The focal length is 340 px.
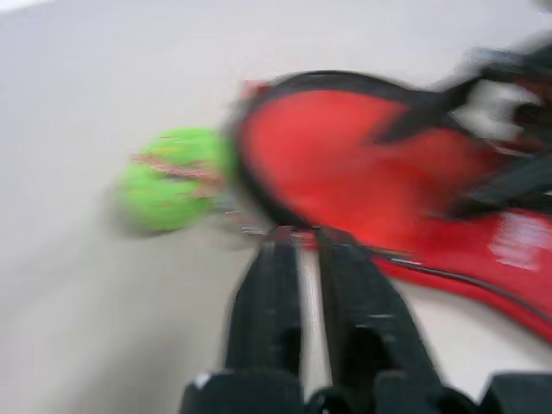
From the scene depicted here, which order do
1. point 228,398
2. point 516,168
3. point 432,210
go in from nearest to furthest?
point 228,398 → point 516,168 → point 432,210

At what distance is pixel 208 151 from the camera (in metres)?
0.212

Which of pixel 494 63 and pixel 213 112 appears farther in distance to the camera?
pixel 213 112

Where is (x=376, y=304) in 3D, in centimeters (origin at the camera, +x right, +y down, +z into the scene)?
(2.0, 1.9, 6.8)

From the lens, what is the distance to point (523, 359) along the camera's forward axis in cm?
16.6

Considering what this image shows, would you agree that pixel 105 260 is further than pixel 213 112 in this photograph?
No

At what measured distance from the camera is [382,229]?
0.178 meters

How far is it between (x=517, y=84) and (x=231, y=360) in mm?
194

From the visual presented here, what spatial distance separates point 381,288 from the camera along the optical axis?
0.073m

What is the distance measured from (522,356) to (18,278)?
0.257m

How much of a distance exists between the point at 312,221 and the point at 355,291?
106mm

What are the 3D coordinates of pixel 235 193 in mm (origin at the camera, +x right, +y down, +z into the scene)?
(-24, -9, 204)

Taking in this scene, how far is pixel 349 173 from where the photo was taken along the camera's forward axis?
0.665ft

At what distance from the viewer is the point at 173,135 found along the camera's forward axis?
0.218 m

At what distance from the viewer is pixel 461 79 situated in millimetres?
198

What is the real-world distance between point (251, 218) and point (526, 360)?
0.157 m

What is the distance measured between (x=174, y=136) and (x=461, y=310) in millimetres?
195

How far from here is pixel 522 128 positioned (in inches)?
7.25

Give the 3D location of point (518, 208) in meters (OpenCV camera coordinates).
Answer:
(0.136, 0.000, 0.189)

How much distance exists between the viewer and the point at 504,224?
0.575 ft

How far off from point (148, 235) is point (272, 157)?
0.273ft

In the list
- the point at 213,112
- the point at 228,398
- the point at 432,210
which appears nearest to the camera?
the point at 228,398

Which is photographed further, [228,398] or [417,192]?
[417,192]
